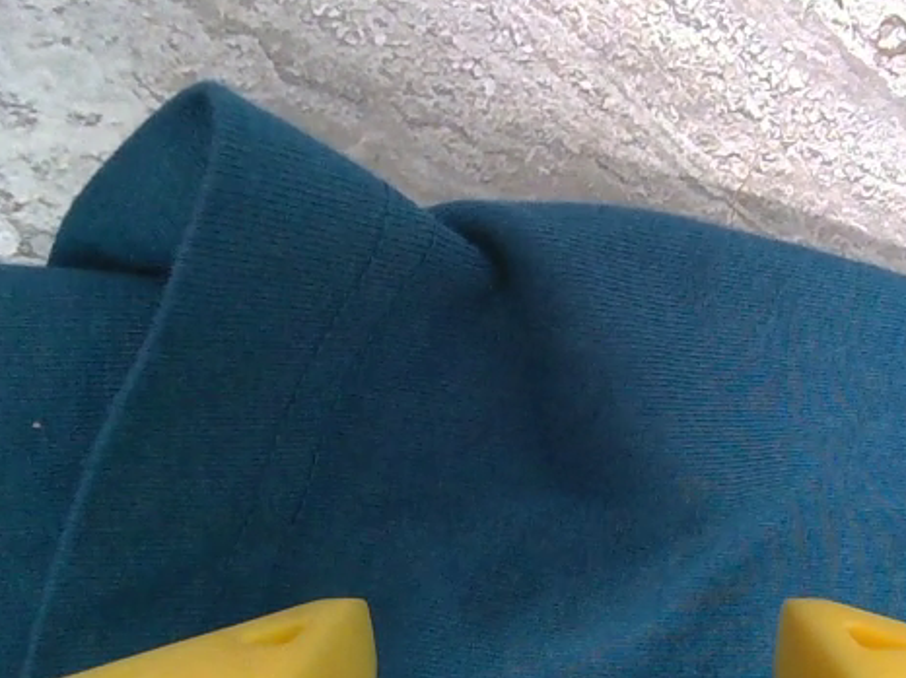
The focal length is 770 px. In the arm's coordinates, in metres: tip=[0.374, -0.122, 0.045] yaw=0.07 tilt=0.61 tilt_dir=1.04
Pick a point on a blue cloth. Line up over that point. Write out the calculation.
Blue cloth: at (574, 434)
Going straight down, the gripper lands at: (529, 606)
Error right in the picture ≈ 0.006 m
Error up in the picture ≈ 0.025 m
Picture right, in the arm's axes = (cos(yaw), sin(yaw)) = (cos(0.07), sin(0.07)) = (0.998, 0.070)
Picture up, in the arm's axes = (-sin(yaw), cos(yaw)) = (-0.070, 0.998)
Move = error right · picture right + error up · picture up = 0.006 · (0.998, 0.070) + 0.025 · (-0.070, 0.998) = (0.004, 0.025) m
Target = tip + move = (0.374, -0.122) + (0.004, 0.025) = (0.378, -0.097) m
Distance to move = √(0.004² + 0.025²) = 0.025 m
Lined up already (within 0.02 m)? 0.025 ≥ 0.02, so no
